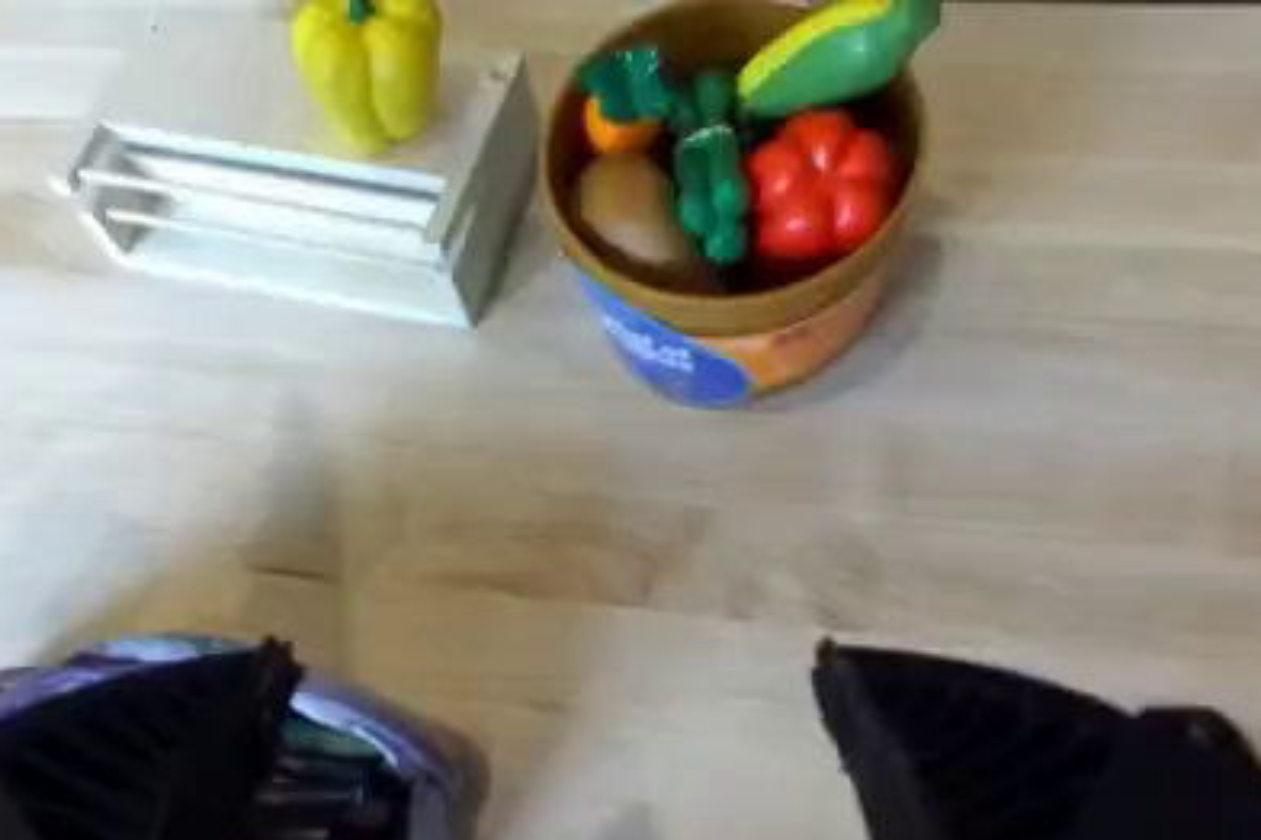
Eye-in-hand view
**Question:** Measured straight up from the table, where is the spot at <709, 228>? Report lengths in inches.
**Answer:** 3.9in.

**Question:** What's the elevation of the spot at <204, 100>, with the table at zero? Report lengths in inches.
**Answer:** 2.2in.

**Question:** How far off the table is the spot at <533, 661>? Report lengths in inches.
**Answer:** 0.0in.

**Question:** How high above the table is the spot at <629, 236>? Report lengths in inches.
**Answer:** 3.8in.

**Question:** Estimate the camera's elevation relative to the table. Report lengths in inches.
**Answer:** 17.6in.

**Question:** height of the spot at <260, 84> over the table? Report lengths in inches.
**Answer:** 2.2in.

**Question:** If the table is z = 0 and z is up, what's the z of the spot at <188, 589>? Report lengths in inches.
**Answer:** 0.0in.

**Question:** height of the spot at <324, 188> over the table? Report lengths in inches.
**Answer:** 1.7in.

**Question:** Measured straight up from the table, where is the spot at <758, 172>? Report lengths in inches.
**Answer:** 3.9in.

